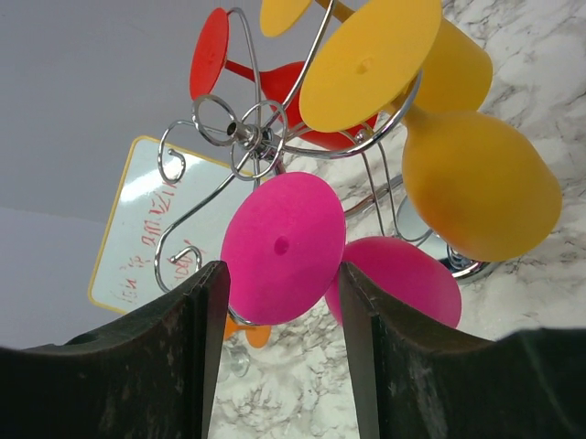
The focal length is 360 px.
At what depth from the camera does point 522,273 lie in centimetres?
39.3

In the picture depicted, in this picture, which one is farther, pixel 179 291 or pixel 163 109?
pixel 163 109

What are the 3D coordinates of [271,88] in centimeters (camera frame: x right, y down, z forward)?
(-2.2, -11.9, 31.8)

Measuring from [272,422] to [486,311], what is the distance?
410mm

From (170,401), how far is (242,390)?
673mm

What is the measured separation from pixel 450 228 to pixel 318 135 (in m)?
0.165

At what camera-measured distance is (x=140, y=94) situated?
617mm

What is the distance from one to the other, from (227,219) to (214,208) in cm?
3.2

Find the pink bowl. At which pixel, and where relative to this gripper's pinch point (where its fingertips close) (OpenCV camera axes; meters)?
(403,279), offset (0.066, 0.012, 0.051)

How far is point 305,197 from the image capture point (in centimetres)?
16.4

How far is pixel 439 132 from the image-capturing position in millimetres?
203

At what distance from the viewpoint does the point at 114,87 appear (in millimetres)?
592

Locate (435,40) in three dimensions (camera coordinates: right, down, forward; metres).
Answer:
(0.051, -0.066, 0.129)

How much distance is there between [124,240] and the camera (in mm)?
695

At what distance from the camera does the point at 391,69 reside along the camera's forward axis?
0.143 m

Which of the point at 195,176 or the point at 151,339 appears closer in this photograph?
the point at 151,339

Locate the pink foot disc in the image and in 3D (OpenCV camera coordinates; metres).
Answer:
[285,248], at (-0.005, 0.012, 0.165)

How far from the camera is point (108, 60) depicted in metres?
0.544

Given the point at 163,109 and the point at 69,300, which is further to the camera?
the point at 69,300
